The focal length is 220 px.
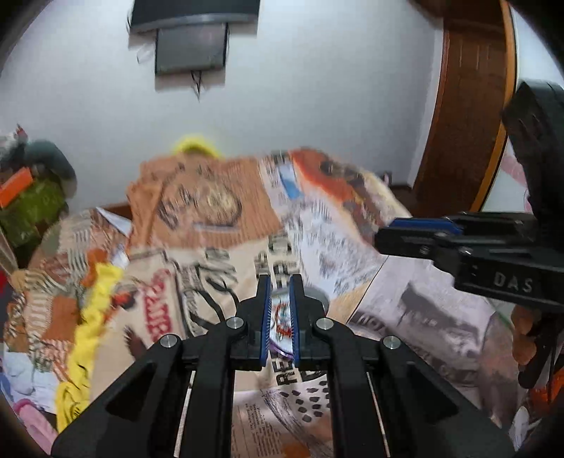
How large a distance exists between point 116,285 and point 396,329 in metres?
0.422

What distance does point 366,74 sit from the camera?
1.226 metres

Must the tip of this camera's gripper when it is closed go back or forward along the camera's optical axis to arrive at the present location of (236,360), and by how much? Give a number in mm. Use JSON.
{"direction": "back", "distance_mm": 65}

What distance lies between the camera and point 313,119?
1.360m

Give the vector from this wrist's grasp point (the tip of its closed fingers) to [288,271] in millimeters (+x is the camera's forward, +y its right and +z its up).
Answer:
(207, 10, -35)

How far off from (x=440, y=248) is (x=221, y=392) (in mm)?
113

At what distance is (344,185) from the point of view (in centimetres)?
65.6

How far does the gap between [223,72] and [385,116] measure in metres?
1.309

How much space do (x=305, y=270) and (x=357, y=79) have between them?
154.2 centimetres

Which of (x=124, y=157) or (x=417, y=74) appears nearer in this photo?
(x=124, y=157)

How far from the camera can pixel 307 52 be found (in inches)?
40.84

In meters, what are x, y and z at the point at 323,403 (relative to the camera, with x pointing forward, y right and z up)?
(0.175, 0.045, -0.192)

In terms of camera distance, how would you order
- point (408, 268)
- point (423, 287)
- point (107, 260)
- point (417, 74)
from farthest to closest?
point (417, 74) > point (107, 260) > point (408, 268) > point (423, 287)

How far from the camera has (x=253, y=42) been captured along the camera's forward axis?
0.915m

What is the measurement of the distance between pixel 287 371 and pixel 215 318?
11.2 cm

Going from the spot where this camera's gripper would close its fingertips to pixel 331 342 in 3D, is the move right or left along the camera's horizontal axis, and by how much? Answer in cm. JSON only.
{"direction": "right", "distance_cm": 1.8}

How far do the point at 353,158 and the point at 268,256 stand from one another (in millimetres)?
1577

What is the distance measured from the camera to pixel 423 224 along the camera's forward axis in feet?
0.433

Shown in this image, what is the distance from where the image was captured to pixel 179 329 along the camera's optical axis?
228 mm

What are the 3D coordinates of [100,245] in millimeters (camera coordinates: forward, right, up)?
(586, -667, -69)

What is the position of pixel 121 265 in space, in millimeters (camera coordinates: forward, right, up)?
(414, -391, -94)

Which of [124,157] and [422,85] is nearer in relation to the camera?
[124,157]

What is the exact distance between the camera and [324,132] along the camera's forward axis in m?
1.445

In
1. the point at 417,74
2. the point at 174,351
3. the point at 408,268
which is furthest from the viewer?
the point at 417,74

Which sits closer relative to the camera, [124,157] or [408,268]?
[408,268]

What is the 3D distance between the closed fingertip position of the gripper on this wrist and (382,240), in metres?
0.072

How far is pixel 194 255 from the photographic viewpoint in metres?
0.433
